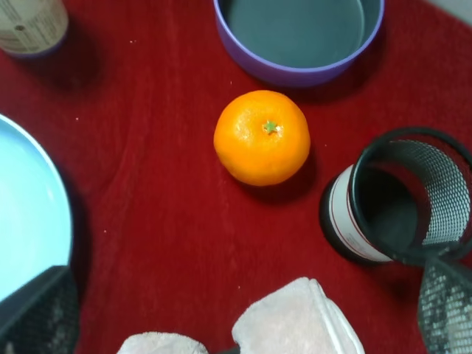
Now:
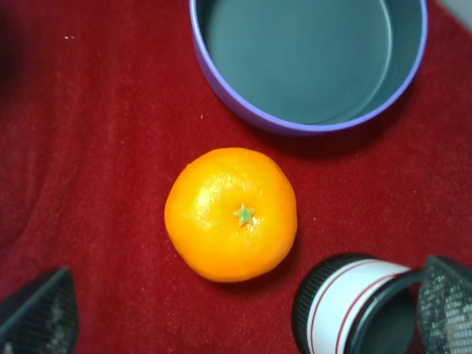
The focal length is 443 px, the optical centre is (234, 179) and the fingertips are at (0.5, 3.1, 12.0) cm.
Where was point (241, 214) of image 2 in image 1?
[267, 125]
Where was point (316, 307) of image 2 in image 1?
[333, 191]
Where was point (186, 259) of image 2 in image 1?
[232, 169]
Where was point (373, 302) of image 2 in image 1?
[364, 152]
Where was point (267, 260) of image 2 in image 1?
[292, 160]
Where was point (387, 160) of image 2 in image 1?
[375, 97]
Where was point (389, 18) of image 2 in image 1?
out of view
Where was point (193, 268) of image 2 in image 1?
[238, 176]
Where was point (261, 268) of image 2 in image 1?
[289, 168]
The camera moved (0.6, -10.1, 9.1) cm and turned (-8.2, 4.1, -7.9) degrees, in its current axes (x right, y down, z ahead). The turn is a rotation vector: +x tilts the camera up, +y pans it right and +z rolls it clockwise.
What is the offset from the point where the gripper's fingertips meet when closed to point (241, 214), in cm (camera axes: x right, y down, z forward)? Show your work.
Match in image 1: (267, 125)
Lens distortion: small
Without the rotation = (267, 125) rotated by (8.2, -4.1, 7.9) degrees = (247, 63)
Disparity in y = 63 - 214 = -151 px
Pixels from centre = 63 - 179 = -116 px
Depth = (focal length * move down - pixels from centre * move ahead) / disparity = (443 * (-10.1) - (-116) * 9.1) / (-151) = (-4474.3 - (-1055.6)) / (-151) = -3418.7 / (-151) = 22.6 cm
Right of the camera = (x - centre x) * depth / focal length = (241 - 234) * 22.6 / 443 = 0.4 cm
Down from the camera = (y - centre y) * depth / focal length = (214 - 179) * 22.6 / 443 = 1.8 cm
Offset = (right, down, depth) - fingertips = (0.4, 1.8, 22.6) - (0.5, 3.1, 12.0) = (-0.1, -1.3, 10.6) cm
If I closed now, would that point be between the fingertips? no
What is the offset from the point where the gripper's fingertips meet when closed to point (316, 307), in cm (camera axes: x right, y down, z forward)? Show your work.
Match in image 1: (333, 191)
Lens distortion: small
Without the rotation = (333, 191) rotated by (8.2, -4.1, 7.9) degrees = (302, 139)
Disparity in y = 139 - 307 = -168 px
Pixels from centre = 139 - 179 = -40 px
Depth = (focal length * move down - pixels from centre * move ahead) / disparity = (443 * (-10.1) - (-40) * 9.1) / (-168) = (-4474.3 - (-364)) / (-168) = -4110.3 / (-168) = 24.5 cm
Right of the camera = (x - centre x) * depth / focal length = (316 - 234) * 24.5 / 443 = 4.5 cm
Down from the camera = (y - centre y) * depth / focal length = (307 - 179) * 24.5 / 443 = 7.1 cm
Offset = (right, down, depth) - fingertips = (4.5, 7.1, 24.5) - (0.5, 3.1, 12.0) = (4.0, 4.0, 12.5) cm
If I closed now, would that point be between the fingertips? no
